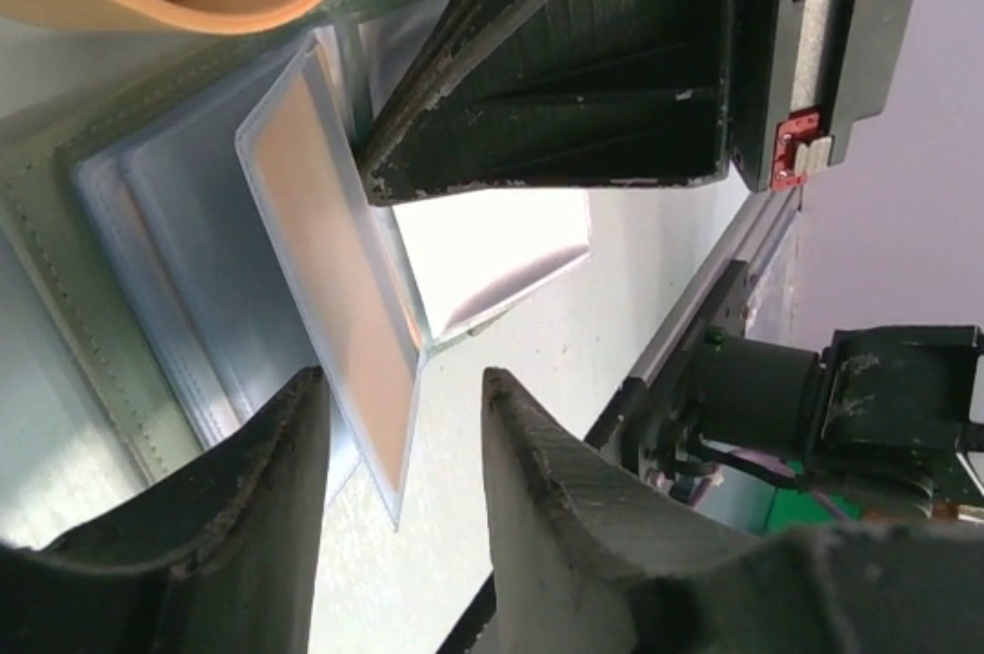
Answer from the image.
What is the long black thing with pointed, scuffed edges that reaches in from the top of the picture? It looks like part of another robot gripper, with a worn black finger.
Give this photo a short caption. Robot grippers working with a wallet-like holder on a pale table
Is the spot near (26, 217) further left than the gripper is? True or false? True
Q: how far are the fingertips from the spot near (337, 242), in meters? Around 0.037 m to the spot near (337, 242).
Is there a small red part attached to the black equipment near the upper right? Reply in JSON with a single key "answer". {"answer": "yes"}
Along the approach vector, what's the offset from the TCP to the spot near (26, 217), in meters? Approximately 0.007 m.
